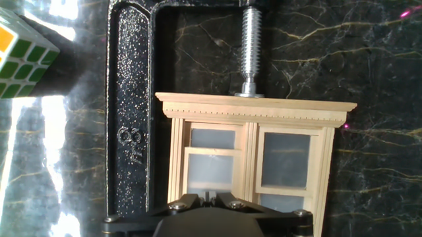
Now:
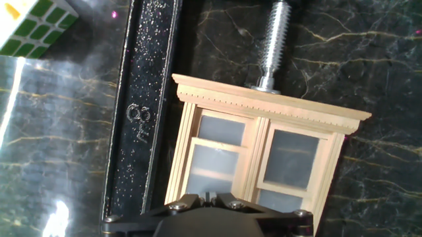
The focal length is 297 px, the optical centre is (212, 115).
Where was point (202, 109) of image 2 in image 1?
[190, 123]
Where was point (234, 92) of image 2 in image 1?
[218, 102]
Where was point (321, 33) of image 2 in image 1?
[296, 32]
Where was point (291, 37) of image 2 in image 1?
[266, 40]
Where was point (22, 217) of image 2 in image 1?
out of view
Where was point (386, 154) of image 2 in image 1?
[381, 141]
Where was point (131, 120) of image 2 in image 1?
[123, 143]
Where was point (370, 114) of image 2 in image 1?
[355, 104]
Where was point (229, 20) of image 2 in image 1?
[205, 33]
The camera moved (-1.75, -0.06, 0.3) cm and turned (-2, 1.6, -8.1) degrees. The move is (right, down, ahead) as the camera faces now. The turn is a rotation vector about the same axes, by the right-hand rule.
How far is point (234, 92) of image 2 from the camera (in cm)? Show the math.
Match in image 1: (218, 102)
Lens distortion: small
Without the rotation = (218, 102) rotated by (2, -1.6, 8.1) degrees = (212, 92)
Disparity in x = 212 − 234 = -22 px
Pixels from centre = 212 − 212 = 0 px
Depth = (focal length × move right − pixels from centre × move ahead) ÷ disparity = (297 × (-1.75) − 0 × 0.3) ÷ (-22) = (-519.75 − 0) ÷ (-22) = -519.75 ÷ (-22) = 23.6 cm
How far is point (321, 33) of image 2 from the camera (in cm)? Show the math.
Match in image 1: (296, 32)
Lens distortion: small
Without the rotation = (296, 32) rotated by (2, -1.6, 8.1) degrees = (299, 34)
Disparity in x = 299 − 321 = -22 px
Pixels from centre = 299 − 212 = 87 px
Depth = (focal length × move right − pixels from centre × move ahead) ÷ disparity = (297 × (-1.75) − 87 × 0.3) ÷ (-22) = (-519.75 − 26.1) ÷ (-22) = -545.85 ÷ (-22) = 24.8 cm
